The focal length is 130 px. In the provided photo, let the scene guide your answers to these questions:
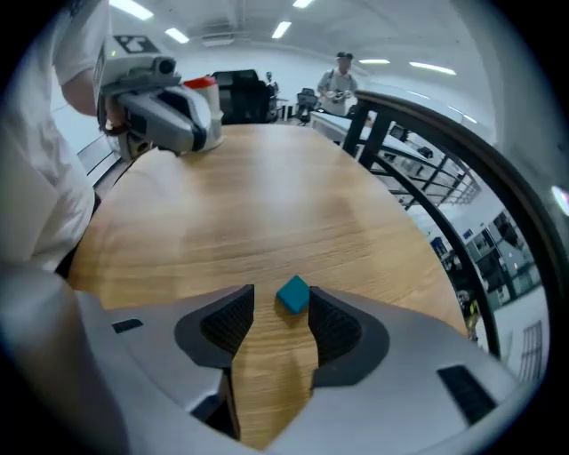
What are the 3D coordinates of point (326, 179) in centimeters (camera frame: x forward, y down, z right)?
(31.4, -10.5, 11.1)

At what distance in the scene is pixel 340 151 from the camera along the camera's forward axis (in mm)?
473

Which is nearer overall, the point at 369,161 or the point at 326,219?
the point at 326,219

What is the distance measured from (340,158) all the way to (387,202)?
223mm

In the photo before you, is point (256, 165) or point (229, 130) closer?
point (256, 165)

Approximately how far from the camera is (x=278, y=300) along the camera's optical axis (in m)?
0.143

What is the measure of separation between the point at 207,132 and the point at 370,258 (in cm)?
26.6

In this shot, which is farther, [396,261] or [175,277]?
[396,261]

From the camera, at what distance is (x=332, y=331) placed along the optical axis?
62mm

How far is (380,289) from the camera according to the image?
0.517 feet

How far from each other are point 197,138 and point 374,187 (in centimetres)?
40.6

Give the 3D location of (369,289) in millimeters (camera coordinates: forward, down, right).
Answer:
(157, 93, 123)

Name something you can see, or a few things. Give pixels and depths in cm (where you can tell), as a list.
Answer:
- dark railing (428, 133)
- block (292, 294): 13.8 cm

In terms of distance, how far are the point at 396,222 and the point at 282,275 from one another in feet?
0.924

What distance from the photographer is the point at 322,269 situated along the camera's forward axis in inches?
6.78

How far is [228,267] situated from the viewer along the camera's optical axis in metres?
0.161

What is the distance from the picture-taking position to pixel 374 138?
0.427 meters

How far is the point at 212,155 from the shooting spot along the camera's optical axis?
1.131 ft
